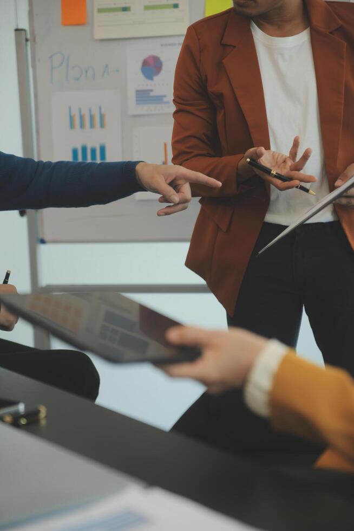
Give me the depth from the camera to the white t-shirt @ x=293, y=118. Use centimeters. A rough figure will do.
Approximately 203 cm.

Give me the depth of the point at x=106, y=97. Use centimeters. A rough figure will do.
Approximately 298 cm.

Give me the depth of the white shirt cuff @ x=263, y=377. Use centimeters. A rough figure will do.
Approximately 116 cm.

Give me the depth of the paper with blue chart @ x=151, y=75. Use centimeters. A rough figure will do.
Approximately 292 cm.

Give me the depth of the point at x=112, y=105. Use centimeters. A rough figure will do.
Approximately 298 cm.

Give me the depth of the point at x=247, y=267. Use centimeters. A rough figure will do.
Approximately 208 cm.

